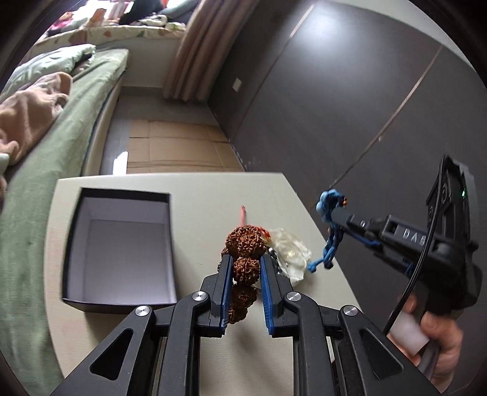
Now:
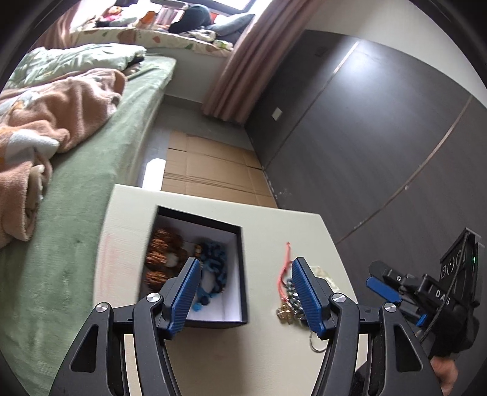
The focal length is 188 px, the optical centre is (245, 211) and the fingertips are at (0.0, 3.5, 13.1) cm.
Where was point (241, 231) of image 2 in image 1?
[170, 198]
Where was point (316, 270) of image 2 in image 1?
[279, 234]
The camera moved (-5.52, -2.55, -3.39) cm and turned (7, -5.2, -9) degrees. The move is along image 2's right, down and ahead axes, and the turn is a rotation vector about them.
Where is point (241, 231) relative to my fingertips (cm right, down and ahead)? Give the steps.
In image 1: (170, 198)
Lens distortion: too large to triangulate
Depth ≈ 22.3 cm
Right of the camera = (x − centre x) × depth / focal length = (241 − 245) × 22.3 / 188 = -0.5 cm
Down from the camera = (y − centre y) × depth / focal length = (231 − 211) × 22.3 / 188 = 2.4 cm
From the fingertips = (right, down, depth) − fingertips = (-0.5, 2.4, 22.3) − (0.0, 3.5, 13.1) = (-0.5, -1.1, 9.2) cm
If I closed now, would that point be between the fingertips? no
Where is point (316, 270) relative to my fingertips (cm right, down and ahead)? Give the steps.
In image 1: (279, 234)
Lens distortion: too large to triangulate
Depth ≈ 31.7 cm
Right of the camera ≈ 13.1 cm
Down from the camera ≈ 10.8 cm
From the fingertips = (right, down, depth) − fingertips = (13.1, 10.8, 31.7) − (0.0, 3.5, 13.1) = (13.1, 7.3, 18.6) cm
If I closed now, would that point be between the fingertips? no
